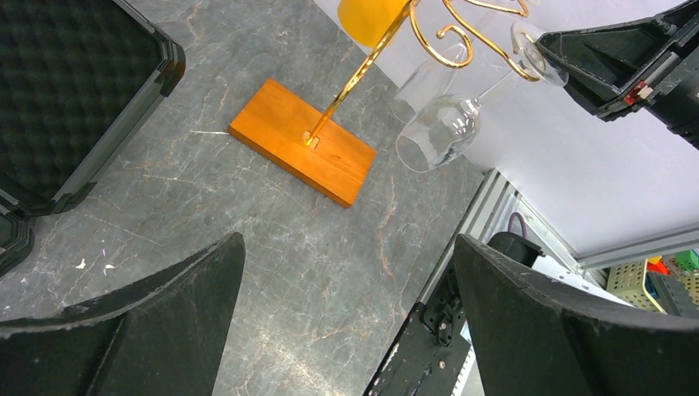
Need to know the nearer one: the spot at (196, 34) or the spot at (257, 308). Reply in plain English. The spot at (257, 308) is closest.
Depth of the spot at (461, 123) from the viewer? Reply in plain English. The camera is 37.5 cm from the spot at (461, 123).
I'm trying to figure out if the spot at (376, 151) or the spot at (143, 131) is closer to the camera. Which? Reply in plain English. The spot at (143, 131), it seems.
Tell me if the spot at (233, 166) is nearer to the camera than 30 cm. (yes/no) No
